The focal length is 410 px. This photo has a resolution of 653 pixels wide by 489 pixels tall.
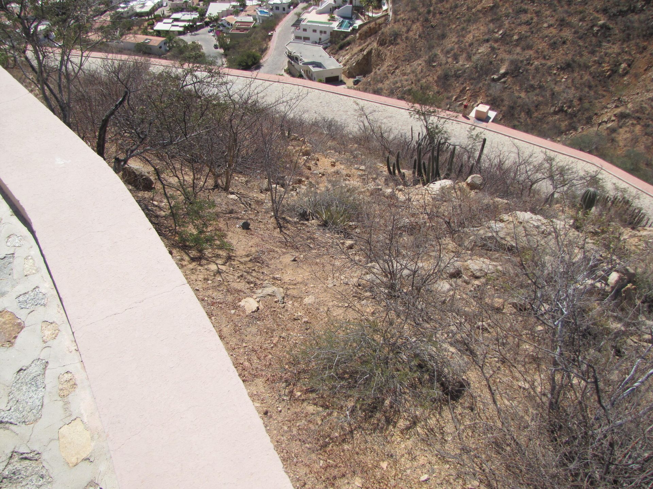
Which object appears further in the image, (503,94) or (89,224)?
(503,94)

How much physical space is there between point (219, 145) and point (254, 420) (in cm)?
571

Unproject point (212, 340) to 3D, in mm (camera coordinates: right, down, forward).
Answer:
(-436, 368, 1580)

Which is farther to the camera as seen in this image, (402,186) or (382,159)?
(382,159)

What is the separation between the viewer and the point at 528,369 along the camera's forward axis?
332cm

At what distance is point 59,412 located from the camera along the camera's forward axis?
136 centimetres

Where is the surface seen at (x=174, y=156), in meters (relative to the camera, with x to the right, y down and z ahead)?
(-2.25, -1.31, 6.16)

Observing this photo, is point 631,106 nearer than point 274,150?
No

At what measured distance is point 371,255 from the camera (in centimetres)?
418

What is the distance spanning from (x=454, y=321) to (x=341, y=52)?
33.2m

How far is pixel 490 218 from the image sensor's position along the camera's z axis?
6699 millimetres

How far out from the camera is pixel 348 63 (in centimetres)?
2916

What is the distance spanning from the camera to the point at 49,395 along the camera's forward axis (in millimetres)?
1385

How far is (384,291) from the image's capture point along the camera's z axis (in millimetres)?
3766

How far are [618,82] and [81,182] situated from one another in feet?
79.1

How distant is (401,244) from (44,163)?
360cm

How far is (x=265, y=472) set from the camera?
1329mm

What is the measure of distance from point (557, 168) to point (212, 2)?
6321 cm

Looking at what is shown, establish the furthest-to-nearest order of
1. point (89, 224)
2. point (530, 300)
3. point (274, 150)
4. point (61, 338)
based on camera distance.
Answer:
point (274, 150), point (530, 300), point (89, 224), point (61, 338)

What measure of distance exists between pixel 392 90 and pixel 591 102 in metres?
9.87

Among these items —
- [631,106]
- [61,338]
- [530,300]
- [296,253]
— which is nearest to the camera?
[61,338]

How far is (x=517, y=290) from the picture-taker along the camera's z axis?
3896 millimetres

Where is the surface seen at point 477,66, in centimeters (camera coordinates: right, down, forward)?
(805, -952, 2208)
